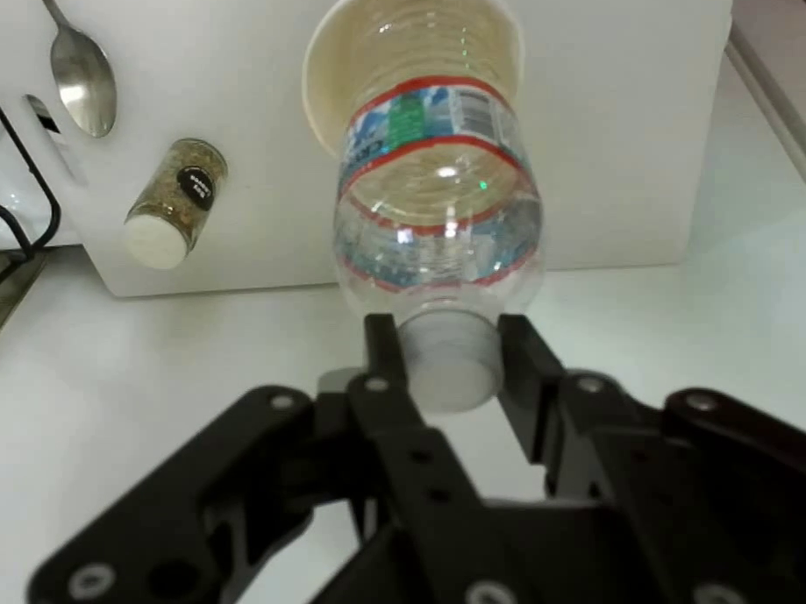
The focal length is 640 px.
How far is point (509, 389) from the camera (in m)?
0.157
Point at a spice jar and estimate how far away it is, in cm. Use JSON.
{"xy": [174, 202], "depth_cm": 38.1}
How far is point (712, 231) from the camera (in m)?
0.440
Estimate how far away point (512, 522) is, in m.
0.092
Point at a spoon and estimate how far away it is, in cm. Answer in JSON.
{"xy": [84, 78], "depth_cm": 39.5}
